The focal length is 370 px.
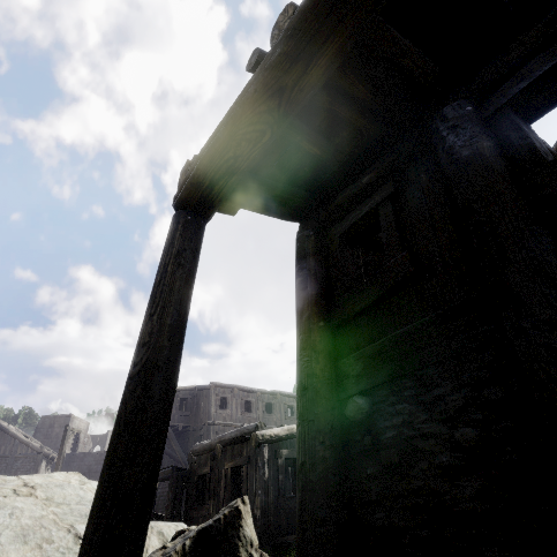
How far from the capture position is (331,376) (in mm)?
4443

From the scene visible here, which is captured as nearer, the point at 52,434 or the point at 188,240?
the point at 188,240

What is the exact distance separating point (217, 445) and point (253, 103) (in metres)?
12.9

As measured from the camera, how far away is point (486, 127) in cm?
359

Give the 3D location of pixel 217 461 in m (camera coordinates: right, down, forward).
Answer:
(-2.17, 6.30, 13.46)

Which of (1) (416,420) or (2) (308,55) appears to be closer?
(2) (308,55)

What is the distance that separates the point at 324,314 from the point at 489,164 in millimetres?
2492

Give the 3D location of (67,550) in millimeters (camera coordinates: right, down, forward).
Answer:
(-3695, 4693, 6760)

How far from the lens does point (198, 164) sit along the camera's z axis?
12.9 feet

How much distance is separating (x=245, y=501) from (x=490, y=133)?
302 inches

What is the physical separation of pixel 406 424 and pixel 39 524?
7086mm

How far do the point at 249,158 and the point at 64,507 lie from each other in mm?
8289

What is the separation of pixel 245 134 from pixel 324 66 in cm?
96

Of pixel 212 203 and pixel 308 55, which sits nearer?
pixel 308 55

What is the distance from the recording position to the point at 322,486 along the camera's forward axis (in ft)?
12.7

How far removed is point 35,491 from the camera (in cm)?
789

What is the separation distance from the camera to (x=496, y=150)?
3.36 meters

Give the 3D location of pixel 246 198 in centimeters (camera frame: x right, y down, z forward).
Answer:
(-47, -116, 519)

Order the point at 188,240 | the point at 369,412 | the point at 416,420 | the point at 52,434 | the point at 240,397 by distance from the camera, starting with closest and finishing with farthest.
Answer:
the point at 416,420 < the point at 369,412 < the point at 188,240 < the point at 240,397 < the point at 52,434

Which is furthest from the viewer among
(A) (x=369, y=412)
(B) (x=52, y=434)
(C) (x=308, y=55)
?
(B) (x=52, y=434)

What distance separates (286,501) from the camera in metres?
11.5

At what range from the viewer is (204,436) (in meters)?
27.8

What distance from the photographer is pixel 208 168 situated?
3.87m
